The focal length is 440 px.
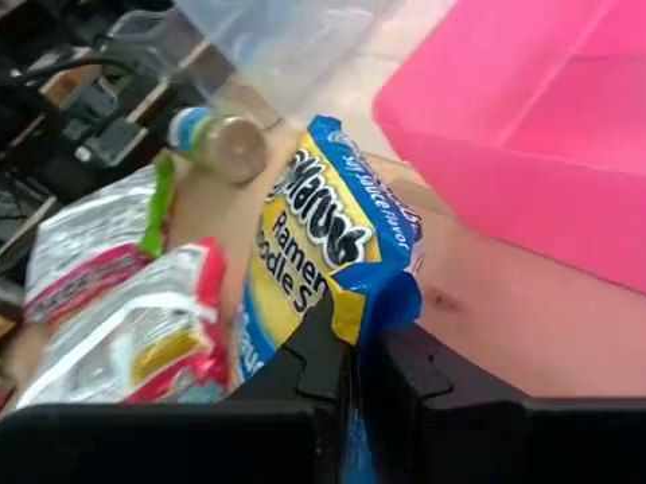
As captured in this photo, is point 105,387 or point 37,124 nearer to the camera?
point 105,387

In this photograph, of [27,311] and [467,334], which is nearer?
[467,334]

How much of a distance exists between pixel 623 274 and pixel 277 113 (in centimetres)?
26.5

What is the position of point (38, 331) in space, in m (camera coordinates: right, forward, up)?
(-0.236, 0.362, -0.074)

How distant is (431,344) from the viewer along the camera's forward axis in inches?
3.07

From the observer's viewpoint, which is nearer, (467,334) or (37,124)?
(467,334)

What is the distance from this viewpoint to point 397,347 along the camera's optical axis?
0.256 feet

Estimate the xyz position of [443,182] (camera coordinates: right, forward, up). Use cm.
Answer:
(4.5, 16.8, 2.3)

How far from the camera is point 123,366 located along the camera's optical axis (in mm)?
208

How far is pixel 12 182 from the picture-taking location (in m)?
0.40

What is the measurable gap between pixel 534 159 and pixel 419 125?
0.219ft

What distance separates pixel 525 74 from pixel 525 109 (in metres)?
0.02

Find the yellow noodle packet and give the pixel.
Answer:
[338,262]

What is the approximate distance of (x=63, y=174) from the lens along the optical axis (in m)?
0.41

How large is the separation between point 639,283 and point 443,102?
3.78 inches

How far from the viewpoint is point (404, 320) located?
0.09 metres

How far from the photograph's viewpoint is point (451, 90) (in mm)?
183

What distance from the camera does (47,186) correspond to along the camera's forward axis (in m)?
0.41
